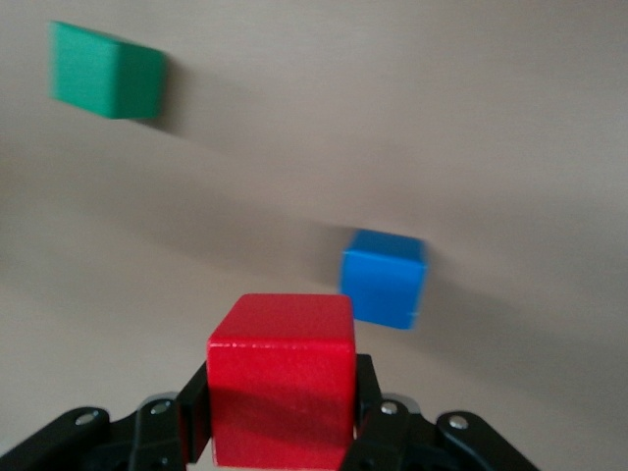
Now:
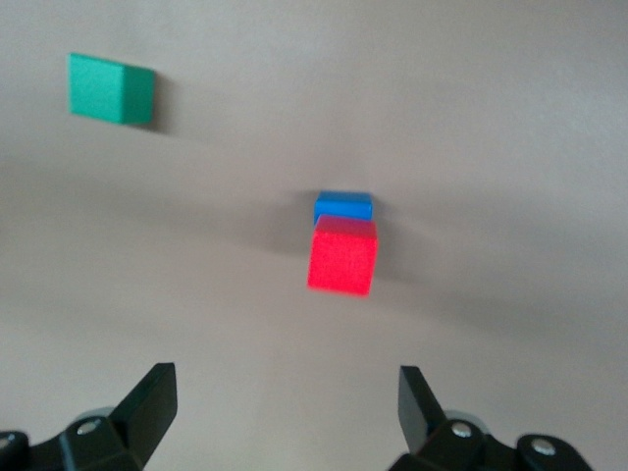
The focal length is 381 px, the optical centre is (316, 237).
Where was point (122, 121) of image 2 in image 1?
[112, 114]
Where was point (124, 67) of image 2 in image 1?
[120, 45]
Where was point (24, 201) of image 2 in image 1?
[10, 195]
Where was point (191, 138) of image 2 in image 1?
[202, 143]
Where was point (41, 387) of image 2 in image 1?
[19, 400]
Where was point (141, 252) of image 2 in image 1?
[134, 272]
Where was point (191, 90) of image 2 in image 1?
[207, 82]
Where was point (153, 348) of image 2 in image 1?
[140, 382]
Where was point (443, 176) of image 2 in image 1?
[529, 229]
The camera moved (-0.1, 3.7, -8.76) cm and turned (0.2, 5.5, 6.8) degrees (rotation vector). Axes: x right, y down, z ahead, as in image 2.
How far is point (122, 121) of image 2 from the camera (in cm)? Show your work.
Match in image 1: (112, 114)
Lens distortion: small
Without the rotation = (112, 114) rotated by (-0.2, -5.5, -6.8) degrees = (48, 137)
Parallax in x = 48 - 122 = -74 px
Pixels from centre = 48 - 316 = -268 px
Depth = (focal length · move right - pixels from centre · move ahead) / parallax = (381 · (-0.1) - (-268) · (-8.76)) / (-74) = (-38.1 - 2347.68) / (-74) = -2385.78 / (-74) = 32.2 cm
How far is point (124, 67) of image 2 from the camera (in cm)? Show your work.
Match in image 1: (120, 45)
Lens distortion: small
Without the rotation = (120, 45) rotated by (-0.2, -5.5, -6.8) degrees = (48, 63)
Parallax in x = 48 - 124 = -76 px
Pixels from centre = 48 - 316 = -268 px
Depth = (focal length · move right - pixels from centre · move ahead) / parallax = (381 · (-0.1) - (-268) · (-8.76)) / (-76) = (-38.1 - 2347.68) / (-76) = -2385.78 / (-76) = 31.4 cm
